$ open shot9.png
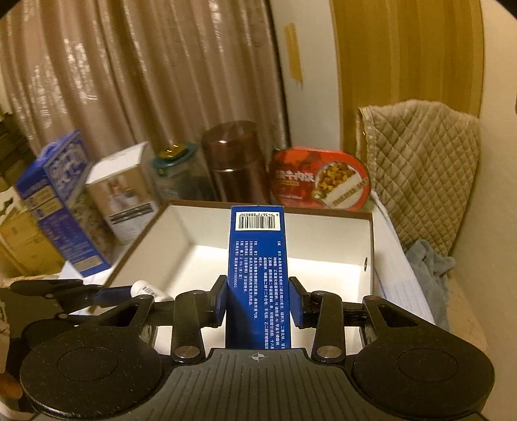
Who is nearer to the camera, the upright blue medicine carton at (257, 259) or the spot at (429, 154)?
the upright blue medicine carton at (257, 259)
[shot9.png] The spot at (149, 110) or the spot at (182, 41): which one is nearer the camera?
the spot at (182, 41)
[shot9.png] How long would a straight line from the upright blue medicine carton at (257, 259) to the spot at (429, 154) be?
approx. 58.0 cm
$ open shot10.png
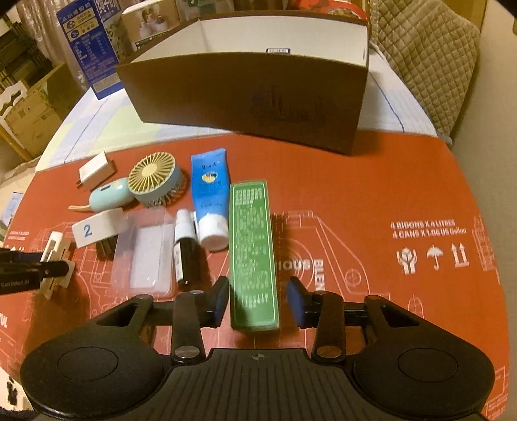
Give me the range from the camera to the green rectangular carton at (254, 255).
approx. 14.3 cm
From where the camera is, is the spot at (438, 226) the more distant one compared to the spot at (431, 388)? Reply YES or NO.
YES
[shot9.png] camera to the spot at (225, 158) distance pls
approx. 40.9 cm
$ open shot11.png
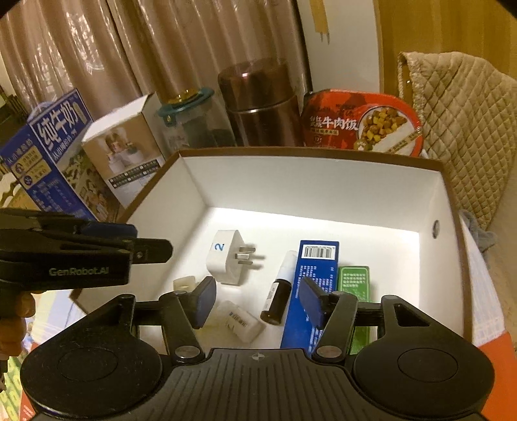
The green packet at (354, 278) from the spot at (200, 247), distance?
approx. 22.7 cm
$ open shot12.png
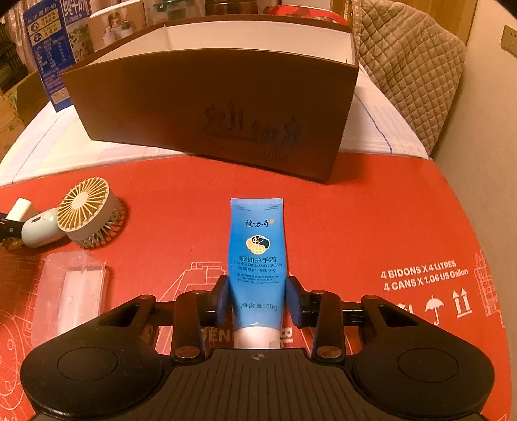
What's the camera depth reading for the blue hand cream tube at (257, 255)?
approx. 15.2 cm
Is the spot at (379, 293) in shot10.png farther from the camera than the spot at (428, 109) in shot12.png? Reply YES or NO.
NO
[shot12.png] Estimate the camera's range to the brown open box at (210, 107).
approx. 19.2 cm
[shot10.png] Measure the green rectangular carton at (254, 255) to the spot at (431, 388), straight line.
approx. 11.8 cm
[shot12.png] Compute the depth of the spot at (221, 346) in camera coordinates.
approx. 13.6 cm
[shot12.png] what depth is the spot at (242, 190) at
approx. 22.4 cm
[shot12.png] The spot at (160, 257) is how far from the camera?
approx. 18.5 cm
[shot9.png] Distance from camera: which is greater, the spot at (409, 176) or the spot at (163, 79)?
the spot at (163, 79)
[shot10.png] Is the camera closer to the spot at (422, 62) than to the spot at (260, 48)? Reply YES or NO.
NO
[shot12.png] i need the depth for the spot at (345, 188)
approx. 22.6 cm
